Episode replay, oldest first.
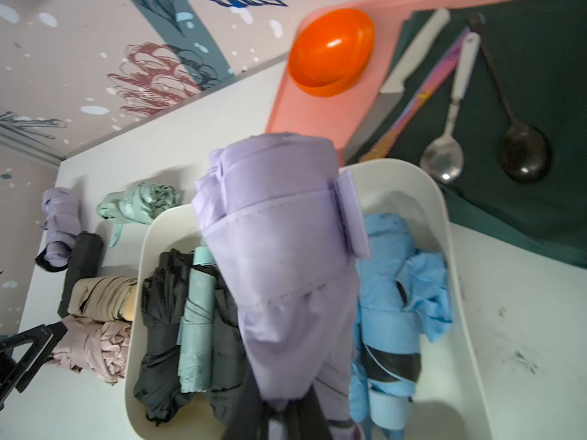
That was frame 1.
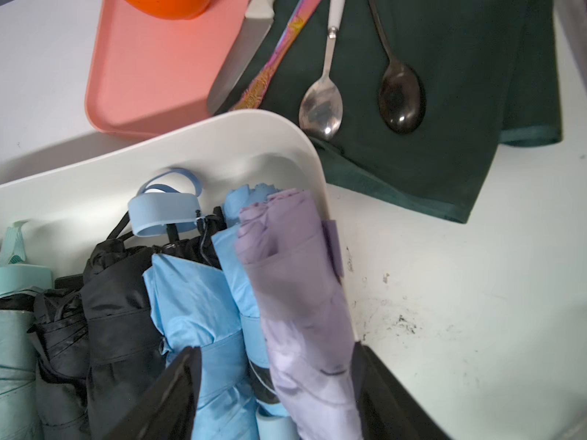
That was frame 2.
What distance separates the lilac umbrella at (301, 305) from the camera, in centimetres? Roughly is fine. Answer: about 12 cm
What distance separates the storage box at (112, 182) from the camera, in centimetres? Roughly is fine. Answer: about 20 cm
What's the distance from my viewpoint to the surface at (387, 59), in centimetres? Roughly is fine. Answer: about 22 cm
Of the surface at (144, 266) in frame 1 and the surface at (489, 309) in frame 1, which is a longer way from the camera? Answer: the surface at (144, 266) in frame 1
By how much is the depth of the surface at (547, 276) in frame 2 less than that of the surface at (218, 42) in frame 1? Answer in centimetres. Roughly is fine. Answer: 24 cm
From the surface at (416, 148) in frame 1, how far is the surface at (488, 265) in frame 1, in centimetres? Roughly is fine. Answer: about 13 cm
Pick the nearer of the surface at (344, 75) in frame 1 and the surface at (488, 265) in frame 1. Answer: the surface at (488, 265) in frame 1
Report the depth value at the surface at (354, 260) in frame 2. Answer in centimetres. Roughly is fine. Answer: about 22 cm
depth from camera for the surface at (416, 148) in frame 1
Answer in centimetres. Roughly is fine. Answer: about 30 cm
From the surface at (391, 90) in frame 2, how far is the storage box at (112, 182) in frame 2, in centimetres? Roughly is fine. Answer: about 25 cm
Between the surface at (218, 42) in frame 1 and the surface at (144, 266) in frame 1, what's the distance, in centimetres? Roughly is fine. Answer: about 40 cm
